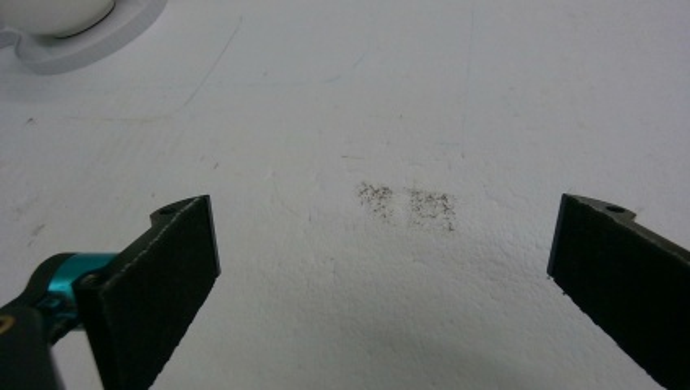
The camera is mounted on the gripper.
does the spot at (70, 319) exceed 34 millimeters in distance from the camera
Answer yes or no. Yes.
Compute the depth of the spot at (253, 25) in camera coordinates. 31.5 centimeters.
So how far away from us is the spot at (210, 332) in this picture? 16.6 centimeters.
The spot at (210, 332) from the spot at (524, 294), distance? 14.1 centimeters.
